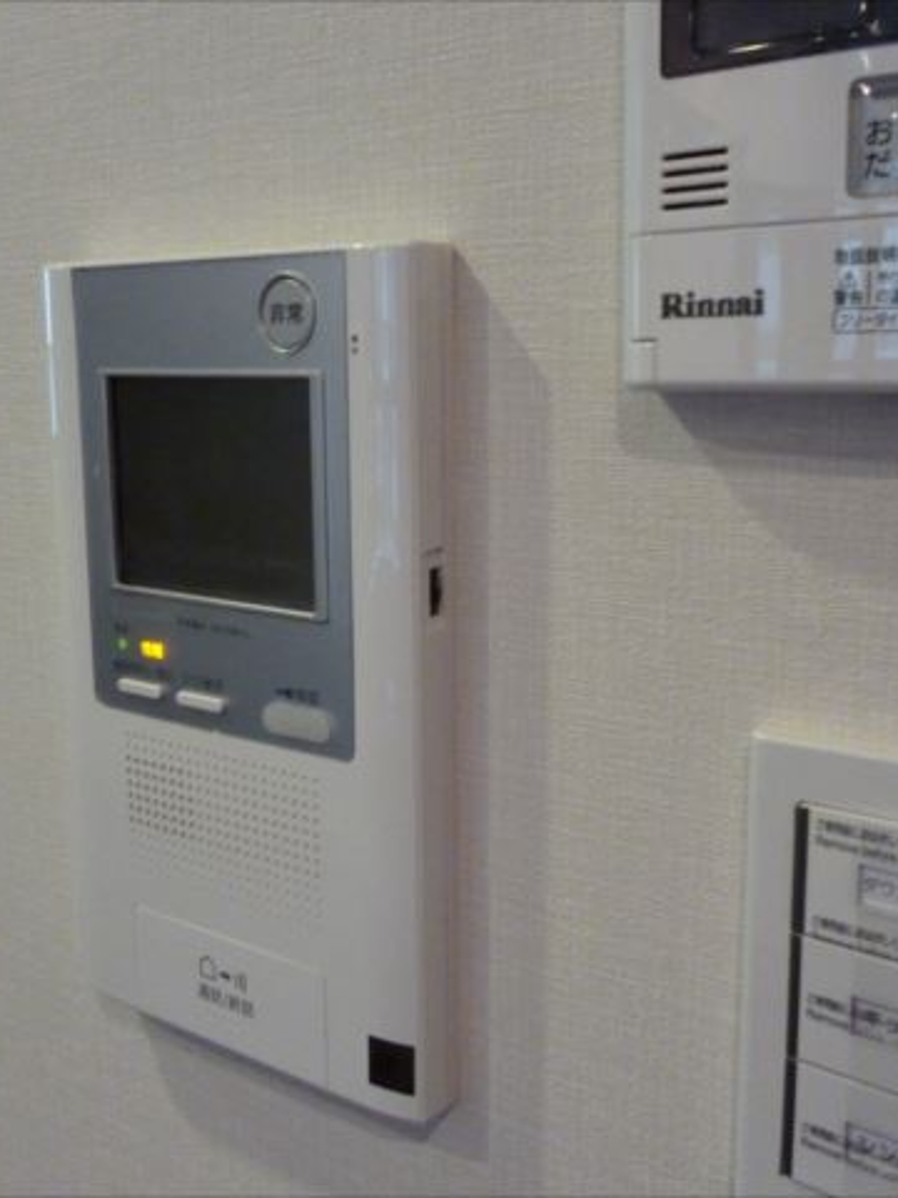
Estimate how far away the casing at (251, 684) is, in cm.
40.2
